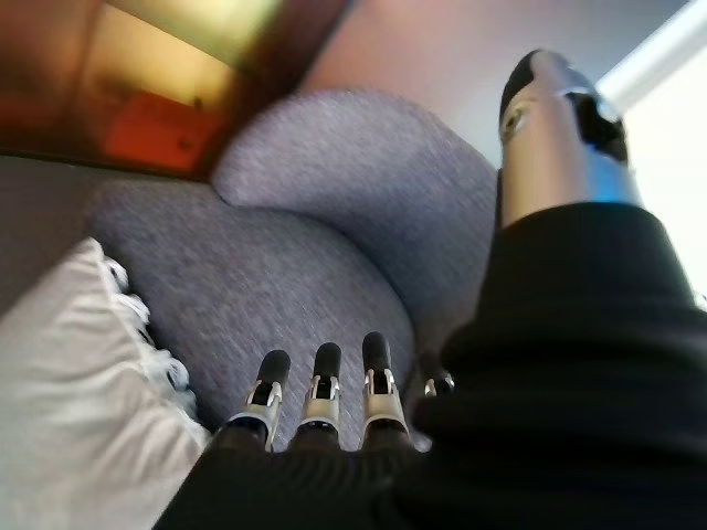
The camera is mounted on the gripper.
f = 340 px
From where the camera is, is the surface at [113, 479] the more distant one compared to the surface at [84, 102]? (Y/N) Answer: N
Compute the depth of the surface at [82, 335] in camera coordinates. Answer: approximately 37.1 centimetres
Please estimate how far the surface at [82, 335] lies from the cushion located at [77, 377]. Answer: approximately 4.5 centimetres
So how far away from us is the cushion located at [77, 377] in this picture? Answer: approximately 35.2 centimetres
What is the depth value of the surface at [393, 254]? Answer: approximately 90.0 centimetres
